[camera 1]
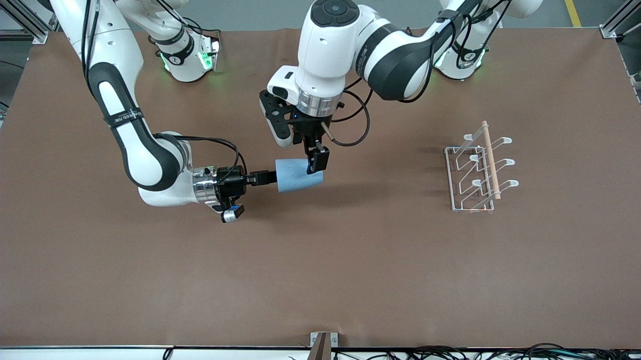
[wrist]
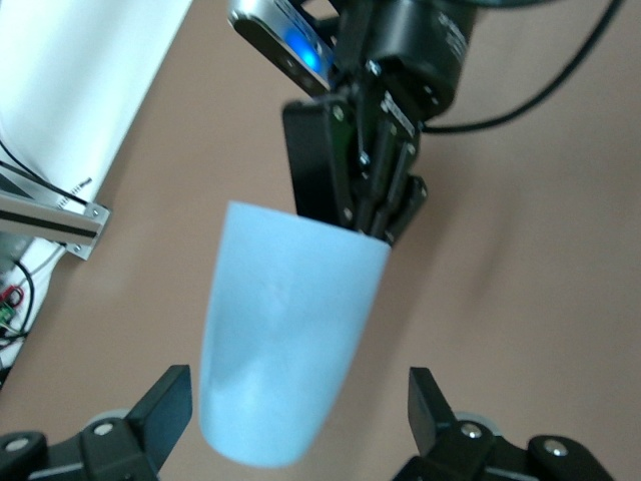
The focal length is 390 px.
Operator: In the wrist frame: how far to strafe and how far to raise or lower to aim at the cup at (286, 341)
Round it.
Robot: 1 cm to the left, then 2 cm up
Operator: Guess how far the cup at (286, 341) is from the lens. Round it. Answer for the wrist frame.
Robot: Approximately 17 cm
